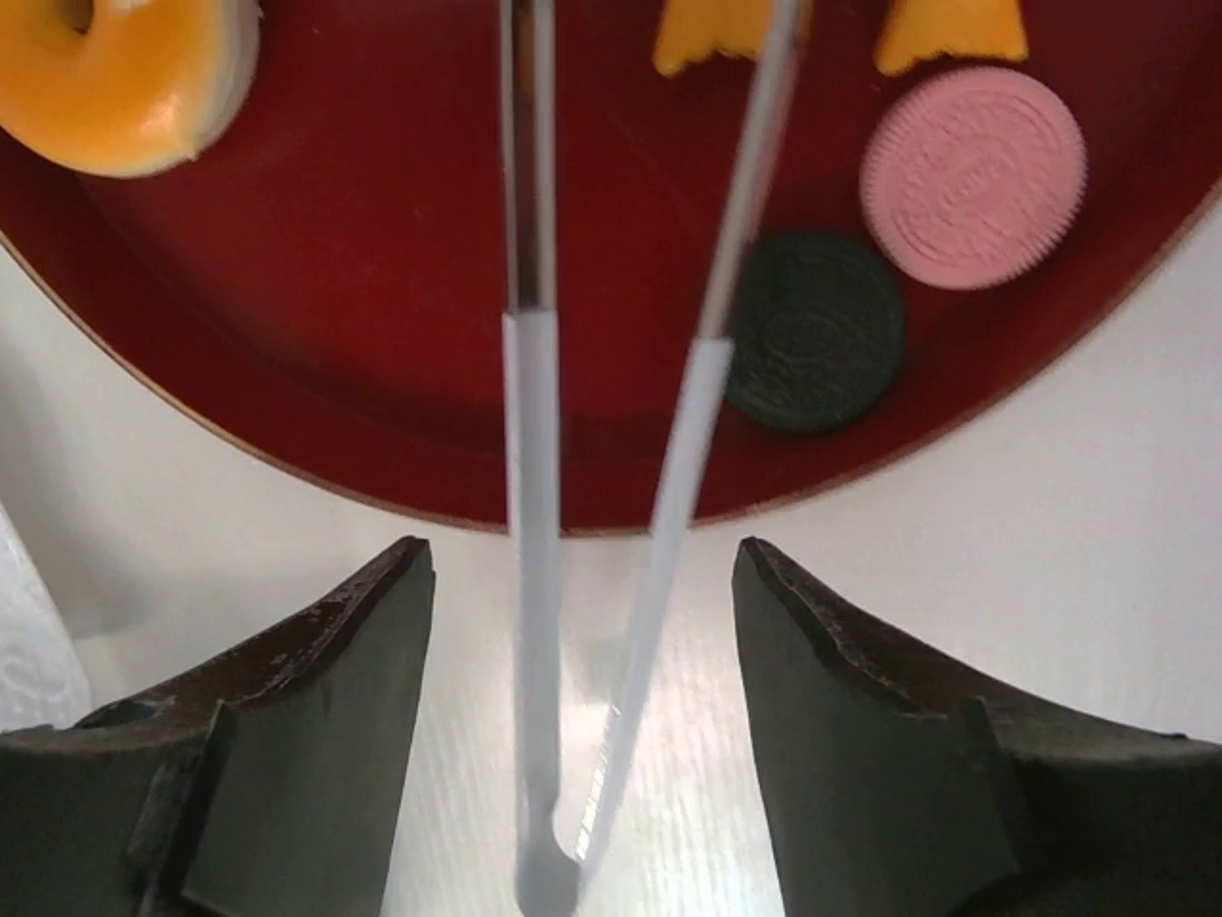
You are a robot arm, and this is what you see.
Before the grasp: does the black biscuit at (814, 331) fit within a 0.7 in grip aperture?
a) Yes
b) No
b

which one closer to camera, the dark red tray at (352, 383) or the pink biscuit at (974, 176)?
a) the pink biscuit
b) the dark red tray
a

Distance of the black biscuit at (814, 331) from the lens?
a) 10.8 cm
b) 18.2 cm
b

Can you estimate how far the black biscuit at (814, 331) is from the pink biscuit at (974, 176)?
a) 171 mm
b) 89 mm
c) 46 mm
c

